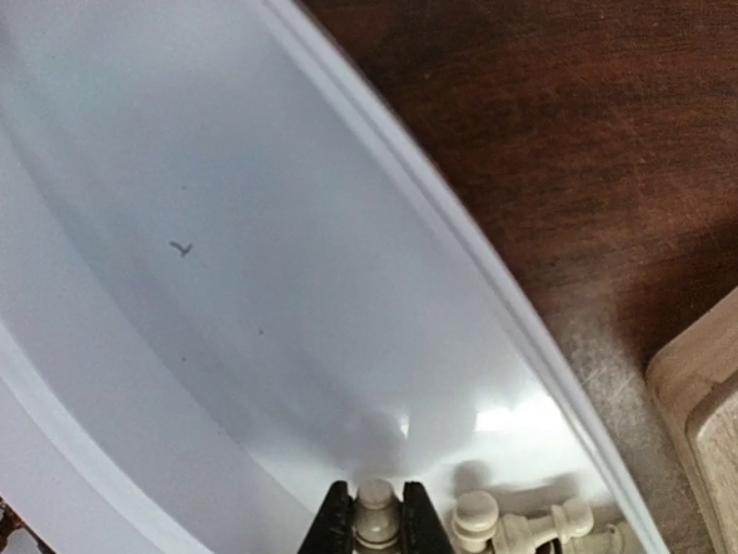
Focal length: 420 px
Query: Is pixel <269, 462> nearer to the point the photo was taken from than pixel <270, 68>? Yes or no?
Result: No.
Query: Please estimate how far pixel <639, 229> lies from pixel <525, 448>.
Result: 5.8 cm.
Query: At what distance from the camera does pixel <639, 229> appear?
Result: 7.8 cm.
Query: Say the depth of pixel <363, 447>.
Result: 9.8 cm.
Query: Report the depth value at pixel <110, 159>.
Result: 8.5 cm.
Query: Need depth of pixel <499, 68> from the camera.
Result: 7.3 cm.
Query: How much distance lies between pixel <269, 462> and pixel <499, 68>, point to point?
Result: 11.0 cm.
